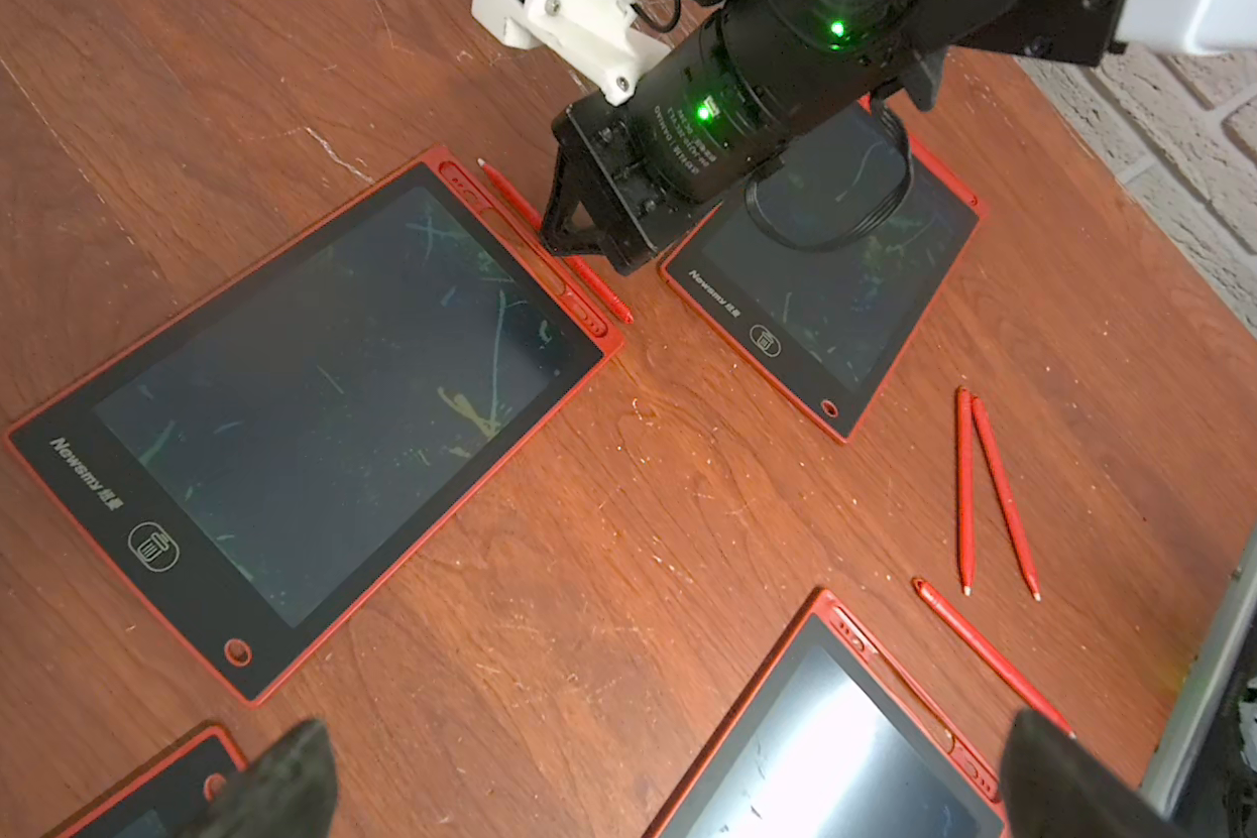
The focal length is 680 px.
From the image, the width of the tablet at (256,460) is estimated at 14.2 centimeters.
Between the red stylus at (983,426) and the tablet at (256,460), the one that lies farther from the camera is the red stylus.
